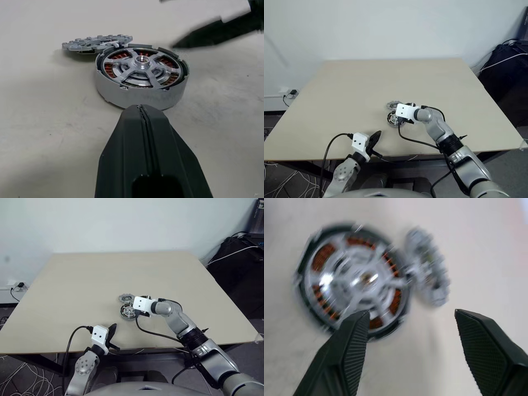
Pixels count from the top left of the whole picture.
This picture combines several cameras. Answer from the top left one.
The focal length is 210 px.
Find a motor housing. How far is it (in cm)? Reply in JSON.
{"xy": [139, 93], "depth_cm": 17.7}
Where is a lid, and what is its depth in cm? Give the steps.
Pixel: (95, 44)
Opposite edges: (64, 49), (132, 39)
Size in the image = √((132 − 64)² + (49 − 39)²) = 69 px
True size ≈ 8.7 cm
Distance = focal length × true size ÷ size in the image = 210 × 8.7 ÷ 69 = 26.5 cm
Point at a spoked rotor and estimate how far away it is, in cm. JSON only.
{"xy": [141, 67], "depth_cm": 20.3}
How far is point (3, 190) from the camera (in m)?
0.12
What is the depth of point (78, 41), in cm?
25.8
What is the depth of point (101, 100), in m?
0.20
